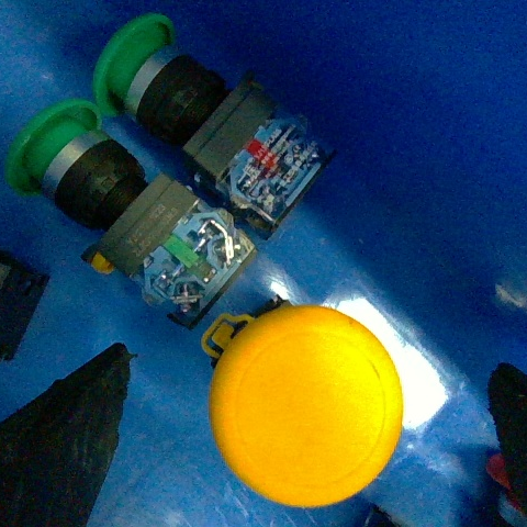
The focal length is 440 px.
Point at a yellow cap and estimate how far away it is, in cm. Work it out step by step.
Pixel: (305, 394)
Edge pixels: (306, 306), (306, 505)
Size in the image = 505 - 306 = 199 px
Physical size ~ 3.7 cm
Depth = focal length * physical size / size in the image = 440 * 3.7 / 199 = 8.2 cm
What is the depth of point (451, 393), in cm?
16.3
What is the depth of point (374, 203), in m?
0.165
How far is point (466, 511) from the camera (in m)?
0.158
